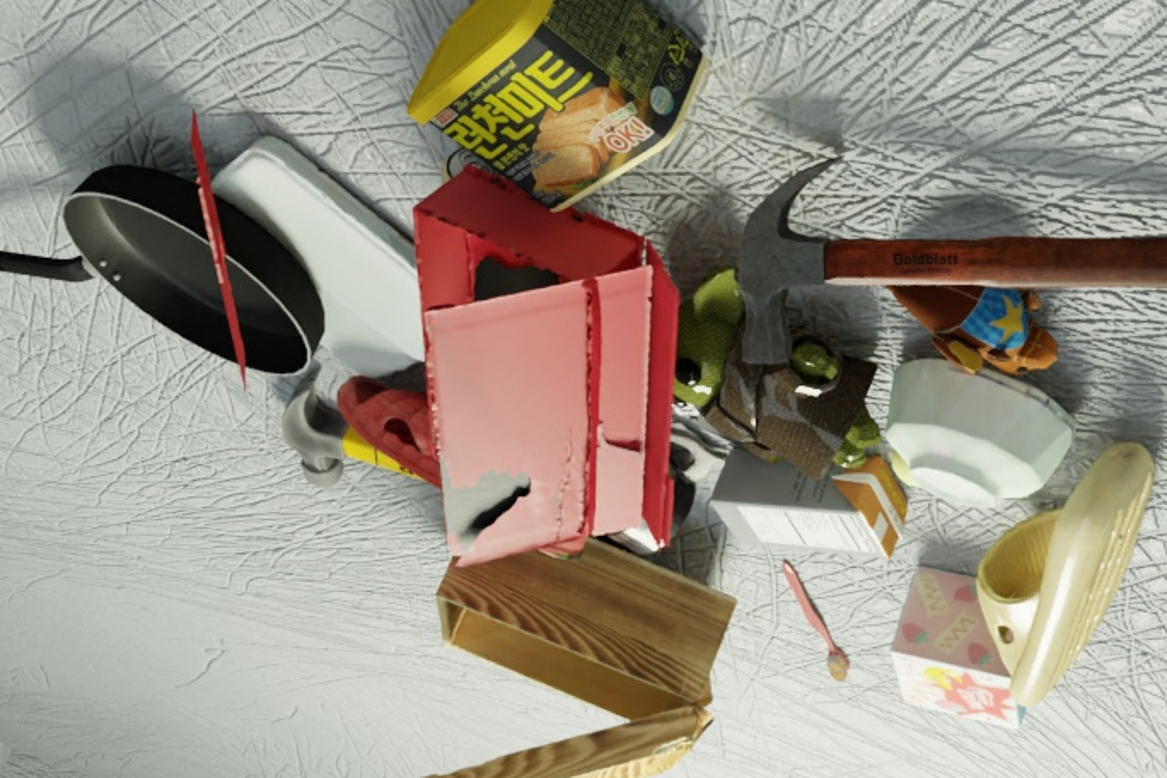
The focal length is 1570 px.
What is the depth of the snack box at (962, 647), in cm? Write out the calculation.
Opposite edges: (922, 567), (974, 721)
Actual span across the line of sight: about 12.4 cm
Apparent span = sqrt((974 - 922)^2 + (721 - 567)^2) = 163 px
Distance from the camera = focal length * actual span / apparent span = 1570 * 12.4 / 163 = 119.4 cm
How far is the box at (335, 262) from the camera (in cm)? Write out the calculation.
Opposite edges: (258, 138), (414, 363)
Actual span across the line of sight: about 19.8 cm
Apparent span = sqrt((414 - 258)^2 + (363 - 138)^2) = 274 px
Distance from the camera = focal length * actual span / apparent span = 1570 * 19.8 / 274 = 113.5 cm
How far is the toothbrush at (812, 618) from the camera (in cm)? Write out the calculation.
Opposite edges: (788, 561), (844, 680)
Actual span across the line of sight: about 11.3 cm
Apparent span = sqrt((844 - 788)^2 + (680 - 561)^2) = 132 px
Distance from the camera = focal length * actual span / apparent span = 1570 * 11.3 / 132 = 134.4 cm
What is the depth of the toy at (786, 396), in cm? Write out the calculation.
Opposite edges: (680, 309), (879, 443)
Actual span across the line of sight: about 15.2 cm
Apparent span = sqrt((879 - 680)^2 + (443 - 309)^2) = 240 px
Distance from the camera = focal length * actual span / apparent span = 1570 * 15.2 / 240 = 99.4 cm
